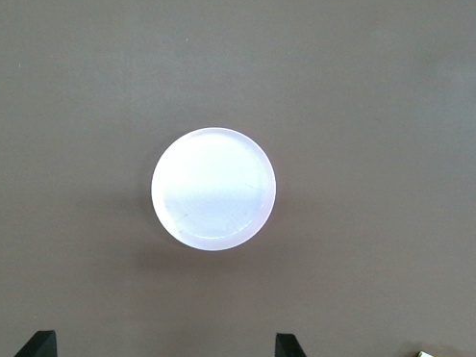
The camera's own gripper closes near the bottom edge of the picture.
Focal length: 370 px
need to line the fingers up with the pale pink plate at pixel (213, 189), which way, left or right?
right
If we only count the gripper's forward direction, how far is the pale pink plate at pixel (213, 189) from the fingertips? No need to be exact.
16 in
